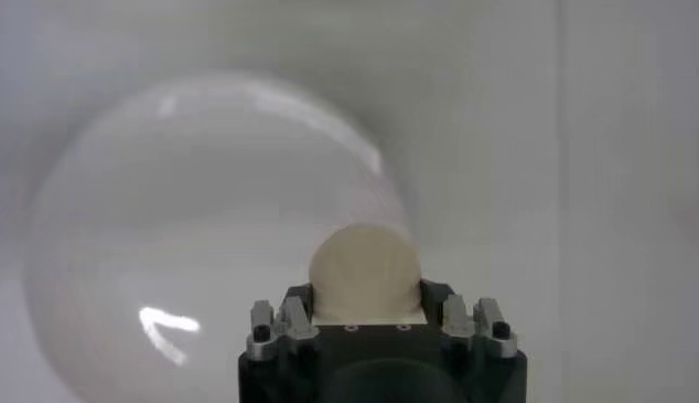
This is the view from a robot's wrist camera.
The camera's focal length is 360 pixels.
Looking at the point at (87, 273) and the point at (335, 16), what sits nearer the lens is the point at (87, 273).
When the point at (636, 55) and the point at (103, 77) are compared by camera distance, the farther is the point at (636, 55).
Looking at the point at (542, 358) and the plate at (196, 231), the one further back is the point at (542, 358).
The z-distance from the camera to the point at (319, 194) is 33.9cm.
